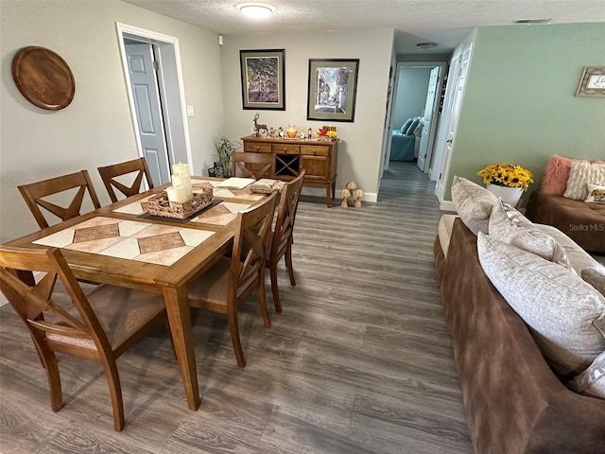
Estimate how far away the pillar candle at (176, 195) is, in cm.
175.6
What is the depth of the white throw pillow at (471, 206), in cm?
175.5
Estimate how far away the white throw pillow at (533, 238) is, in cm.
133.9
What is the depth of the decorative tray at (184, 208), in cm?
176.5
